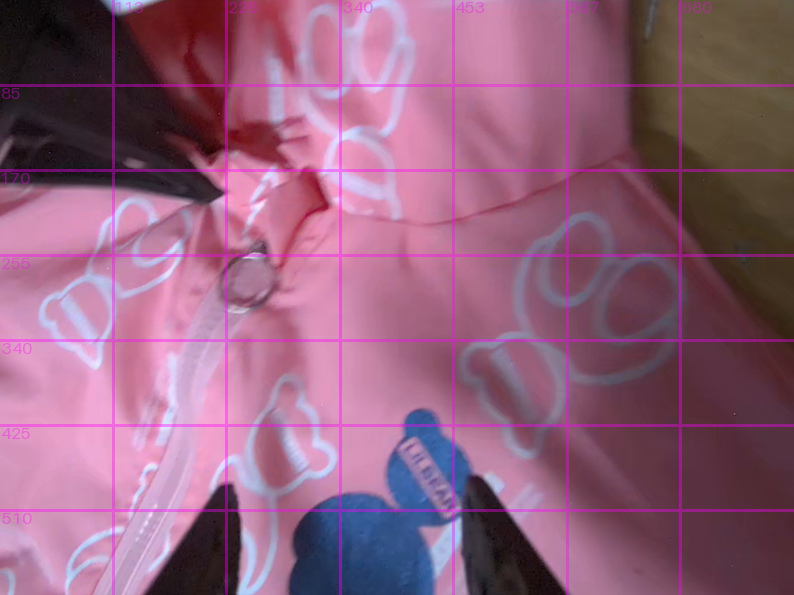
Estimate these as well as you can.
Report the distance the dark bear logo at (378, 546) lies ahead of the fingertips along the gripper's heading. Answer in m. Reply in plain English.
About 0.03 metres.
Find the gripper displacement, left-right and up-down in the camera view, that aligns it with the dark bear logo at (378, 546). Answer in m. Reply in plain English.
You'd go 0.01 metres right and 0.06 metres down.
